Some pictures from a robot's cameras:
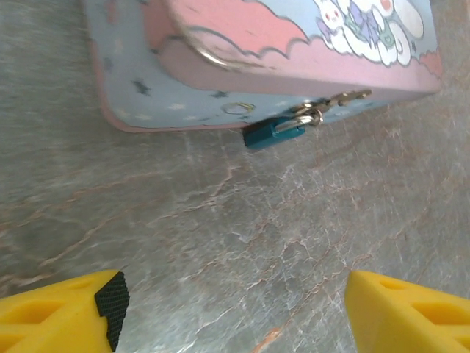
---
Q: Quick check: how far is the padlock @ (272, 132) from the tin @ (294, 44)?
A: approx 6.4cm
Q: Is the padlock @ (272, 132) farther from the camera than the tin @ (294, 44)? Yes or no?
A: Yes
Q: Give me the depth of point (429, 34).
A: It's roughly 15.8cm from the lens.
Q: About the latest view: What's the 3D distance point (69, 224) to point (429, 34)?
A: They're about 20.3cm apart.
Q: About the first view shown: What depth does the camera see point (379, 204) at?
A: 25.1cm.
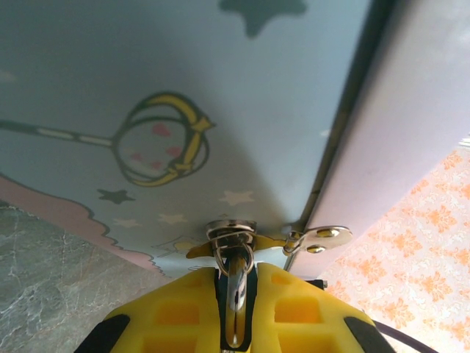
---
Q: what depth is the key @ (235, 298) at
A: It's roughly 6.8cm from the lens.
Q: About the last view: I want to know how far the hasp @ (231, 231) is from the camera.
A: Close to 7.2cm.
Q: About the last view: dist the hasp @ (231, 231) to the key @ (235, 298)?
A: About 1.5cm, straight-line.
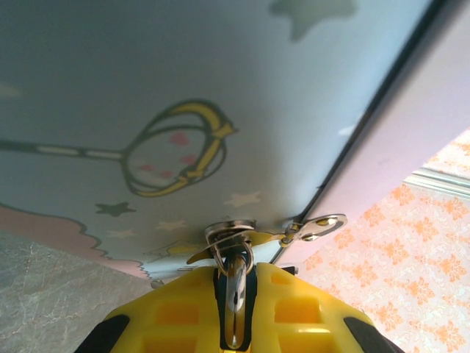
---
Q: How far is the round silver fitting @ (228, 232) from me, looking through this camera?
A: Looks like 7.4cm.
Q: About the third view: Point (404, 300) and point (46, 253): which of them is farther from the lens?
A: That would be point (404, 300).
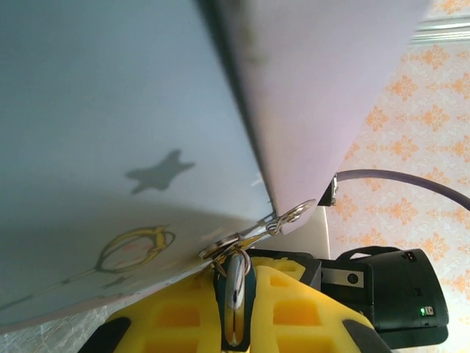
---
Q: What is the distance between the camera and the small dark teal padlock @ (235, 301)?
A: 6.8cm from the camera.
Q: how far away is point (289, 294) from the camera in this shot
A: Roughly 7.3cm from the viewpoint.
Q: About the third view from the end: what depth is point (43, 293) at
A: Roughly 11.9cm.
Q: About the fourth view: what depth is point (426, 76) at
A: 65.9cm or so.
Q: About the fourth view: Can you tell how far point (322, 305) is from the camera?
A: I'd say 6.9cm.
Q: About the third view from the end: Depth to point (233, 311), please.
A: The camera is 6.5cm from point (233, 311).
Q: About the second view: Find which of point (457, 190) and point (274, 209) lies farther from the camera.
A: It's point (457, 190).
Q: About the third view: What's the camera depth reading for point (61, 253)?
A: 15.3cm.
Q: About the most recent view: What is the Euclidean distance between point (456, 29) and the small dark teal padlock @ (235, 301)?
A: I get 83.1cm.
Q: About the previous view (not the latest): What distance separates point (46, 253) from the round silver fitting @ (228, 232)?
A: Estimated: 11.6cm.
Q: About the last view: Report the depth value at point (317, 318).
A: About 6.6cm from the camera.
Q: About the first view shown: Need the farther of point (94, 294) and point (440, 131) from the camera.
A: The more distant is point (440, 131).
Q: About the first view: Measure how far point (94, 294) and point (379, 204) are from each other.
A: Just about 24.2cm.
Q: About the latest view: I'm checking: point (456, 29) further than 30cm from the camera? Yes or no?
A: Yes
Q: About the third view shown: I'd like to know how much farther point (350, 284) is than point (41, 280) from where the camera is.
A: Looks like 50.1cm.
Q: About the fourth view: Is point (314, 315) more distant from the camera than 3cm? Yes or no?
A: Yes
